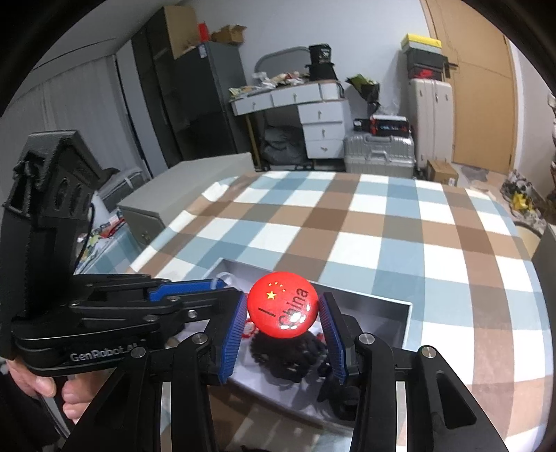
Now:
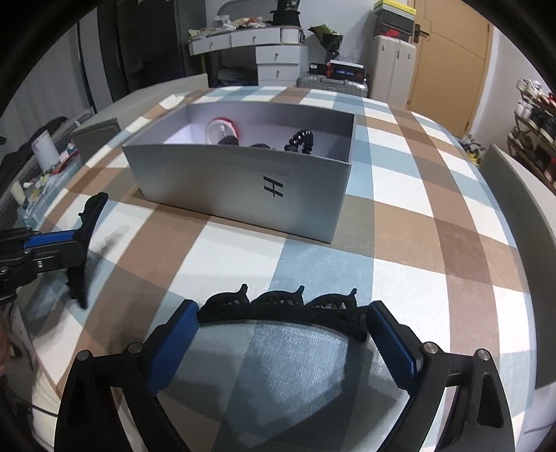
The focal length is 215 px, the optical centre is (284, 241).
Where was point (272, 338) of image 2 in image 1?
out of view
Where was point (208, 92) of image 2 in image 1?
[253, 181]
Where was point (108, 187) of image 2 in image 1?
hidden
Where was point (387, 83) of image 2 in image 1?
[431, 131]
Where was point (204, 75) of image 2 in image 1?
[248, 154]
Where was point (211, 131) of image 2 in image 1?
hidden
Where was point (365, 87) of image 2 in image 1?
[411, 141]
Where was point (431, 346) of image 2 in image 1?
on the gripper
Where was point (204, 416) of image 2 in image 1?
out of view
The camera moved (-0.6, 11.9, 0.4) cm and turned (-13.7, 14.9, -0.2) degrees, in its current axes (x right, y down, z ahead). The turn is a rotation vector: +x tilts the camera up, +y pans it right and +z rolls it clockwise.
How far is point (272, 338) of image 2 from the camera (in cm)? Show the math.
Match in image 1: out of view, so can't triangulate
Depth: about 10.9 cm
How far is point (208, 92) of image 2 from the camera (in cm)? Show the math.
Match in image 1: (253, 181)
Lens distortion: too large to triangulate
Depth: about 44.1 cm
